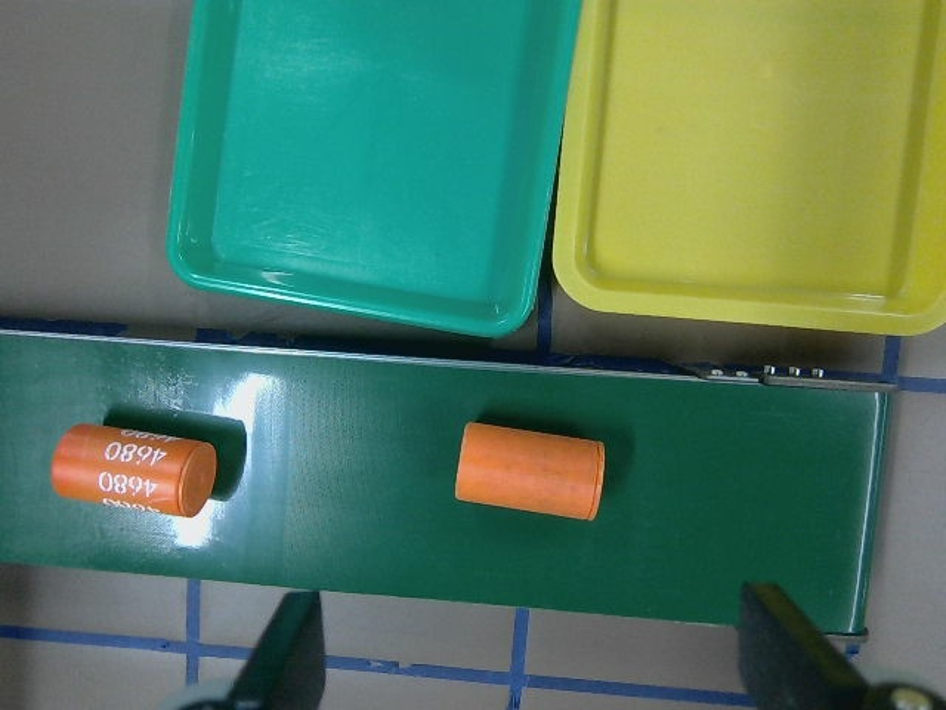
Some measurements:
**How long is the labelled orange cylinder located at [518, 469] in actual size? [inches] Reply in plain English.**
At its longest, the labelled orange cylinder located at [518, 469] measures roughly 3.2 inches.

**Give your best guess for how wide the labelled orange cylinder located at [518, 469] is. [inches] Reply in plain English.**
In reality, the labelled orange cylinder located at [518, 469] is 1.8 inches wide.

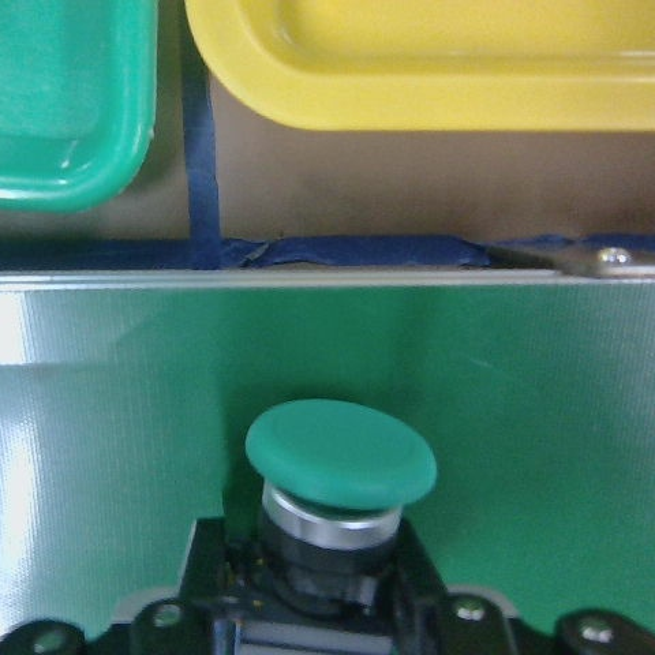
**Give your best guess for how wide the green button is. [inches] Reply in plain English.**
In reality, the green button is 1.6 inches wide.

